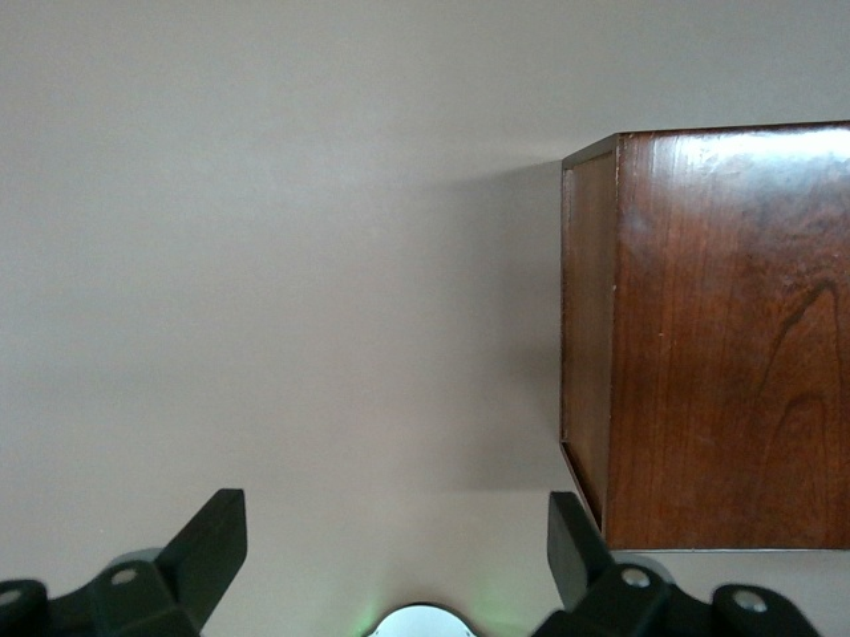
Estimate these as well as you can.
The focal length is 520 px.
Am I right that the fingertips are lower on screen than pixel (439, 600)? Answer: No.
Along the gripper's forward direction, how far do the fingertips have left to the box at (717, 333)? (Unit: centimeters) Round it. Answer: 24 centimeters.
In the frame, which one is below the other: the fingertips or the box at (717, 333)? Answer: The fingertips appear below the box at (717, 333) in the frame.
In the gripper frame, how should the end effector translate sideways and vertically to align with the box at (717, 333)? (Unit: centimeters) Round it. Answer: You'd move 23 centimeters to the right and 3 centimeters up.
